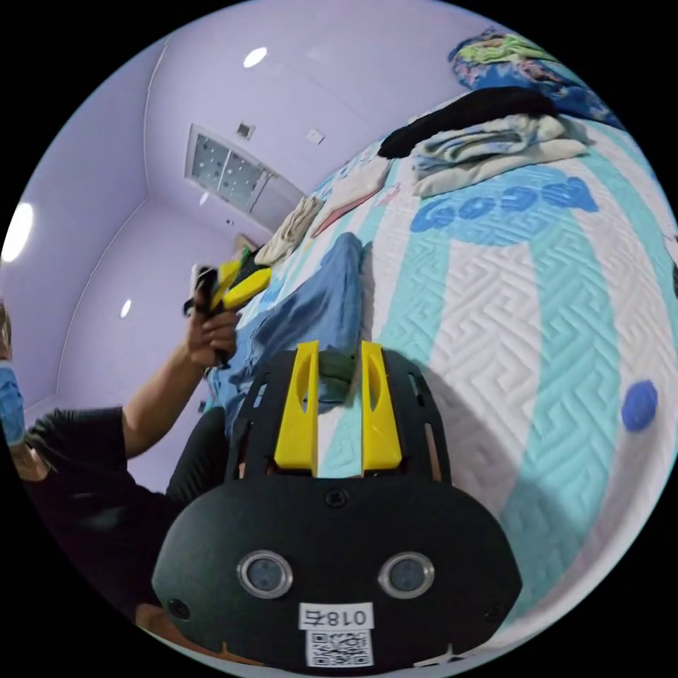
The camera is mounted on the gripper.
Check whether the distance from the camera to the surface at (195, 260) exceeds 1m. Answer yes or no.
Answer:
yes
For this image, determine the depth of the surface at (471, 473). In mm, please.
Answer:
76
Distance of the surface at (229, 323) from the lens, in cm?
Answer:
26.9
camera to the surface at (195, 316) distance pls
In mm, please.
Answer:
247
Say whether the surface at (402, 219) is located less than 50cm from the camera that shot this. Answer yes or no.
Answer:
yes
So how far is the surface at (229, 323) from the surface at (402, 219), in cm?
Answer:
28.9
